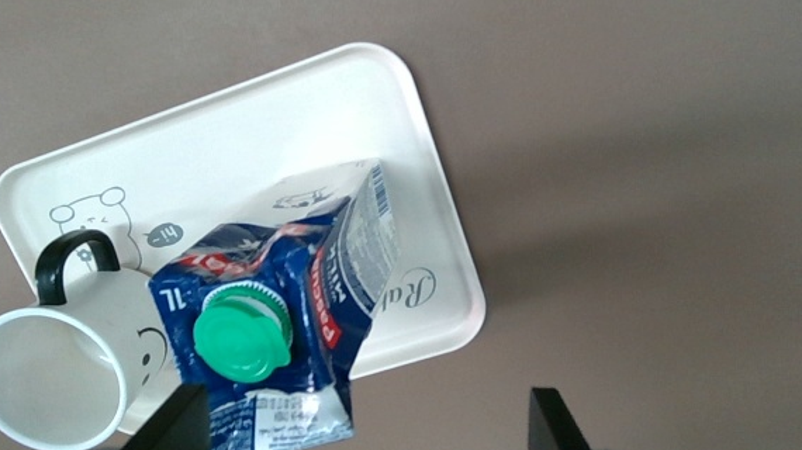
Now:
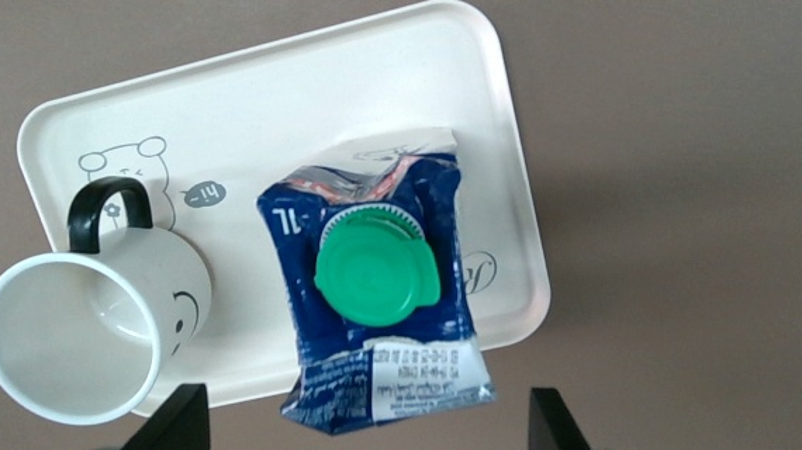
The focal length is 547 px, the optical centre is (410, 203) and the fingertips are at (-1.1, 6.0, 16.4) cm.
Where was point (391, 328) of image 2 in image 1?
[262, 383]
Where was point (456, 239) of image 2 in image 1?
[305, 309]
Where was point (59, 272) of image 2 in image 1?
[32, 322]
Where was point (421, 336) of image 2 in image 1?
[288, 387]
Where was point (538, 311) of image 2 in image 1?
[476, 318]
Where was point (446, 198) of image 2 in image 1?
[297, 274]
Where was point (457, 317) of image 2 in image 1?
[310, 372]
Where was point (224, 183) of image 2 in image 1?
[181, 224]
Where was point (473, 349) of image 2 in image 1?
[328, 396]
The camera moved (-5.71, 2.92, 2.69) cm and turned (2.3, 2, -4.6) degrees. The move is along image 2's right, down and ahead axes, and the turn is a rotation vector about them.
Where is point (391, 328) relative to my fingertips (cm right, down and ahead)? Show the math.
In image 1: (262, 383)
Lens distortion: small
Corrected for the turn = (262, 383) rotated by (-2.3, -2, 4.6) degrees = (224, 396)
Disparity in x = 224 - 391 = -167 px
Pixels from centre = 224 - 410 = -186 px
Depth = (focal length * move right - pixels from centre * move ahead) / disparity = (547 * (-5.71) - (-186) * 2.69) / (-167) = (-3123.37 - (-500.34)) / (-167) = -2623.03 / (-167) = 15.7 cm
Right of the camera = (x - centre x) * depth / focal length = (391 - 410) * 15.7 / 547 = -0.5 cm
Down from the camera = (y - centre y) * depth / focal length = (328 - 203) * 15.7 / 547 = 3.6 cm
Offset = (right, down, depth) - fingertips = (-0.5, 3.6, 15.7) - (-1.1, 6.0, 16.4) = (0.6, -2.4, -0.7) cm
Would closing now pinch that exact spot? no
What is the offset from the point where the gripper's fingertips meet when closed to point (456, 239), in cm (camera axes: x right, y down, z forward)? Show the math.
In image 1: (305, 309)
Lens distortion: small
Corrected for the turn = (305, 309) rotated by (-2.3, -2, 4.6) degrees = (275, 323)
Disparity in x = 275 - 456 = -181 px
Pixels from centre = 275 - 410 = -135 px
Depth = (focal length * move right - pixels from centre * move ahead) / disparity = (547 * (-5.71) - (-135) * 2.69) / (-181) = (-3123.37 - (-363.15)) / (-181) = -2760.22 / (-181) = 15.2 cm
Right of the camera = (x - centre x) * depth / focal length = (456 - 410) * 15.2 / 547 = 1.3 cm
Down from the camera = (y - centre y) * depth / focal length = (239 - 203) * 15.2 / 547 = 1.0 cm
Offset = (right, down, depth) - fingertips = (1.3, 1.0, 15.2) - (-1.1, 6.0, 16.4) = (2.4, -5.0, -1.2) cm
Would closing now pinch that exact spot? no
